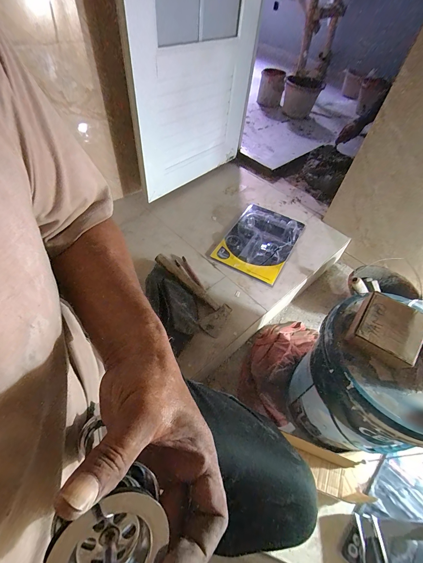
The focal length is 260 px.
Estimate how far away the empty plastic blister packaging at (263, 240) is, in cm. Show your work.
Opposite edges: (230, 228), (289, 255)
Actual span across the view: about 26.7 cm
Apparent span = sqrt((289 - 230)^2 + (255 - 228)^2) = 65 px
Distance = focal length * actual span / apparent span = 260 * 26.7 / 65 = 106.8 cm
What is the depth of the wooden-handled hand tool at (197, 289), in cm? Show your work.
Opposite edges: (156, 256), (222, 329)
Actual span across the view: about 31.8 cm
Apparent span = sqrt((222 - 156)^2 + (329 - 256)^2) = 98 px
Distance = focal length * actual span / apparent span = 260 * 31.8 / 98 = 84.4 cm
